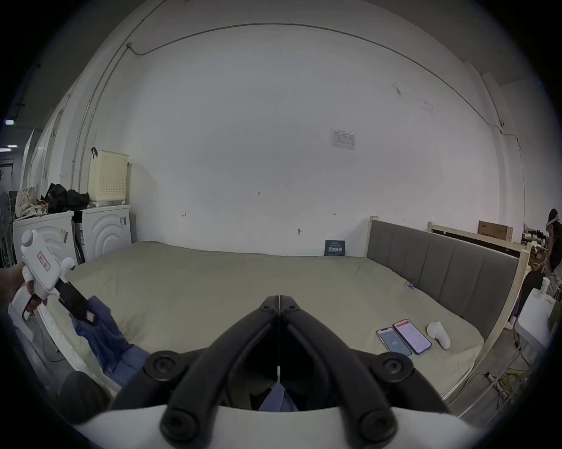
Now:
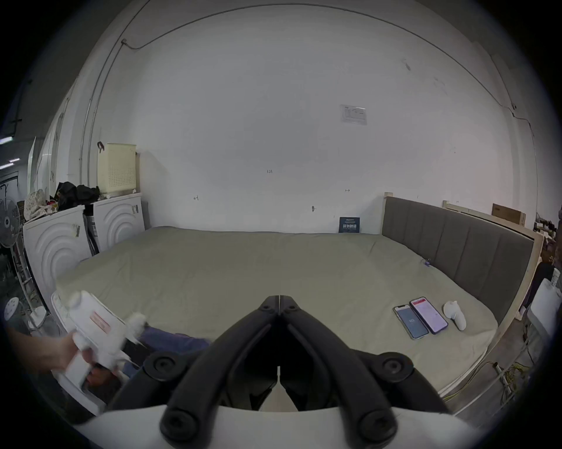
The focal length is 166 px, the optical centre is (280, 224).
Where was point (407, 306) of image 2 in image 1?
[390, 329]
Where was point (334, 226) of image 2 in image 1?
[320, 249]
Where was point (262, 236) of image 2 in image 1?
[248, 257]
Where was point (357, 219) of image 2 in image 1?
[343, 242]
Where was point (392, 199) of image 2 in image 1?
[378, 223]
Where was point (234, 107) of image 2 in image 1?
[228, 127]
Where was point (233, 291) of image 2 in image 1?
[219, 313]
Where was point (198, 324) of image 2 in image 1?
[184, 344]
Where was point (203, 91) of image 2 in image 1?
[199, 107]
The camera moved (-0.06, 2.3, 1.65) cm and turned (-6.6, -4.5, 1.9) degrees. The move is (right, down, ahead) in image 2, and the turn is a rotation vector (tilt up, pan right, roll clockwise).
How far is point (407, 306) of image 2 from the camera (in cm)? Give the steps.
Same point in image 1: (390, 329)
Lens distortion: too large to triangulate
Depth by eye ≈ 41.0 cm
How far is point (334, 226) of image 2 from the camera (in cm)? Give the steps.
Same point in image 1: (320, 249)
Lens distortion: small
Corrected for the turn = (320, 249) rotated by (6.6, 4.5, -1.9) degrees = (334, 228)
Parallax in y = 228 − 226 = 2 px, too small to triangulate
Depth by eye ≈ 130.2 cm
